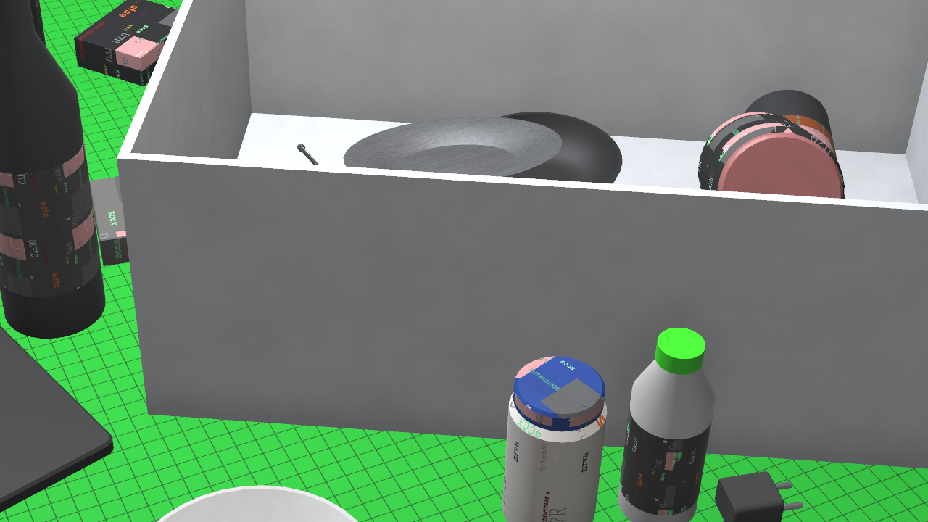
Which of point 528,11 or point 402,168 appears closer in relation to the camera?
point 402,168

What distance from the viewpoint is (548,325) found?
1.07 m

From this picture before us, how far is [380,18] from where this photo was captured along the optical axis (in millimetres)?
1380

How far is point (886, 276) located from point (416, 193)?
0.996 ft

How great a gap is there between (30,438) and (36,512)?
59 millimetres

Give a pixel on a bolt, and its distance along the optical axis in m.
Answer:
(307, 154), 1.392 m

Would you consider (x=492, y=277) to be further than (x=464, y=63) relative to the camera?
No

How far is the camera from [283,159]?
139.2 cm

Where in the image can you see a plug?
(752, 498)

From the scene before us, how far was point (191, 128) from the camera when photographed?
1.19 m

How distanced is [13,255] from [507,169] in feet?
1.23

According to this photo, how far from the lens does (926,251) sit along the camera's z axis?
1.01m

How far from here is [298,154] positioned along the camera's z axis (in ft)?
4.59

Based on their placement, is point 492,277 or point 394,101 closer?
point 492,277

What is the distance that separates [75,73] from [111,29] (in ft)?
0.17

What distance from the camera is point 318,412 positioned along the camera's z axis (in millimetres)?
1129

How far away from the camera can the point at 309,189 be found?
3.316ft

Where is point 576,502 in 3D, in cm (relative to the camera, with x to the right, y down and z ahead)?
(7.2, 15.5, 103.2)

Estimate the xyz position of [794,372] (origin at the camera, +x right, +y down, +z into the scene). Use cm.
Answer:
(22.2, 7.5, 107.7)
